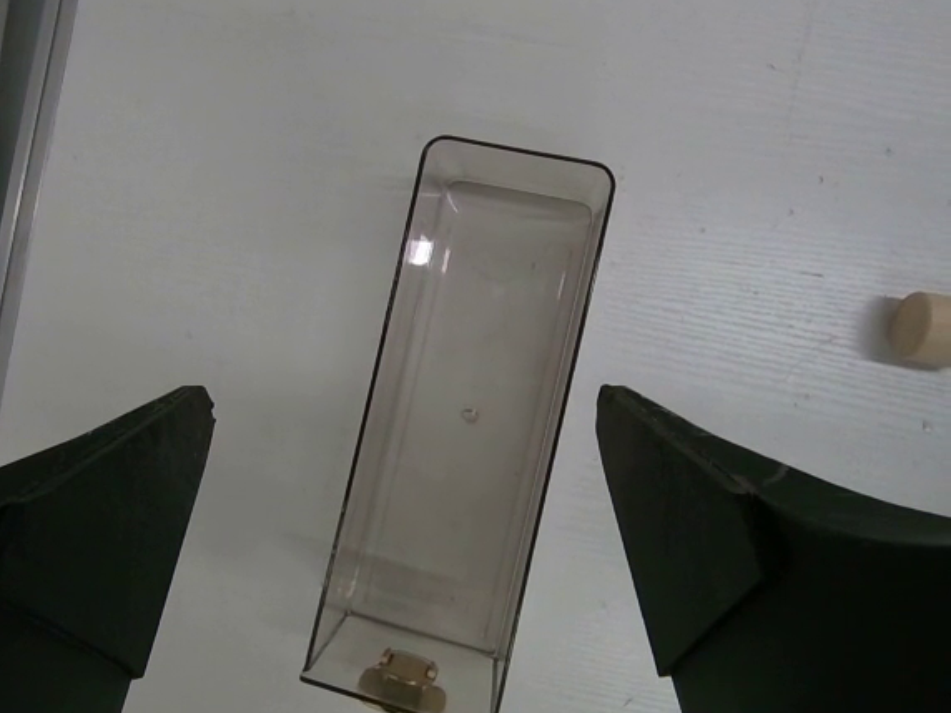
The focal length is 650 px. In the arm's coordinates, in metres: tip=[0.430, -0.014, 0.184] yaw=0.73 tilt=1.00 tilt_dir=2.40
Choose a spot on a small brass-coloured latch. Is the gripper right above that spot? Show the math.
Small brass-coloured latch: at (403, 677)
Going straight down, the gripper lands at: (462, 397)
Offset right in the picture ~ -0.023 m
Offset up in the picture ~ -0.119 m
Picture right, in the arm's axes = (cos(yaw), sin(yaw)) = (cos(0.73), sin(0.73)) = (0.745, 0.667)
Picture up, in the arm's axes = (-sin(yaw), cos(yaw)) = (-0.667, 0.745)
Move = offset right * picture right + offset up * picture up = -0.023 * (0.745, 0.667) + (-0.119) * (-0.667, 0.745) = (0.062, -0.104) m
Target = tip + move = (0.430, -0.014) + (0.062, -0.104) = (0.492, -0.118) m
Length of the move = sqrt(0.062**2 + (-0.104)**2) = 0.121 m
Lined up (within 0.02 m)? 0.121 >= 0.02, so no
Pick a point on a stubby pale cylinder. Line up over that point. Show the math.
Stubby pale cylinder: at (920, 334)
Going straight down, the gripper lands at: (462, 397)
Offset right in the picture ~ 0.192 m
Offset up in the picture ~ 0.026 m
Picture right, in the arm's axes = (cos(yaw), sin(yaw)) = (cos(0.73), sin(0.73)) = (0.745, 0.667)
Picture up, in the arm's axes = (-sin(yaw), cos(yaw)) = (-0.667, 0.745)
Move = offset right * picture right + offset up * picture up = 0.192 * (0.745, 0.667) + 0.026 * (-0.667, 0.745) = (0.126, 0.147) m
Target = tip + move = (0.430, -0.014) + (0.126, 0.147) = (0.556, 0.133) m
Length of the move = sqrt(0.126**2 + 0.147**2) = 0.194 m
Lined up before moving (within 0.02 m)? 0.194 >= 0.02, so no
